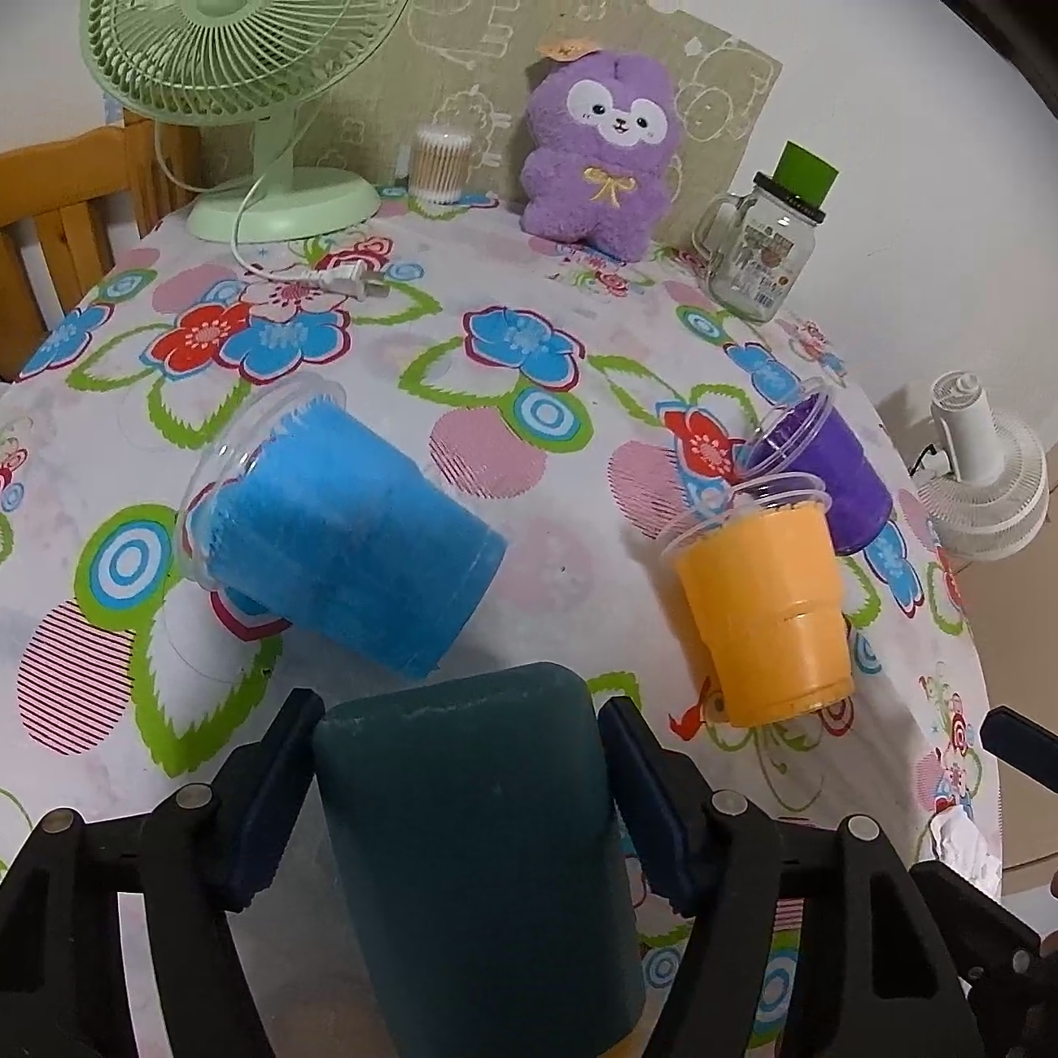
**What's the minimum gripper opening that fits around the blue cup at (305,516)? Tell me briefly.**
Maybe 0.058 m.

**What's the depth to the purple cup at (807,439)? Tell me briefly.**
Close to 0.193 m.

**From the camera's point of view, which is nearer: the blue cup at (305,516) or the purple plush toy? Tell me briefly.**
The blue cup is closer.

